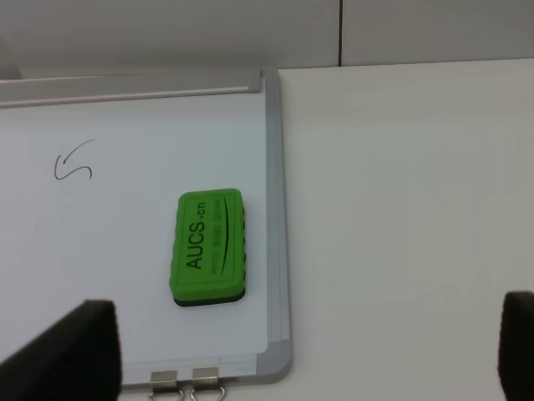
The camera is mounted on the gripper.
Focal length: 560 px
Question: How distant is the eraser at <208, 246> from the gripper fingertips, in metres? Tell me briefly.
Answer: The distance separating the eraser at <208, 246> from the fingertips is 0.342 metres.

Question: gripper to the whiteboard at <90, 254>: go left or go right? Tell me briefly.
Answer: In this image, the whiteboard at <90, 254> sits on the gripper's left.

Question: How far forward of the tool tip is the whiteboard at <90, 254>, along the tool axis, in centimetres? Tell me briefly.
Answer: Along the tool axis, the whiteboard at <90, 254> sits beyond the tool tip by 33.0 centimetres.

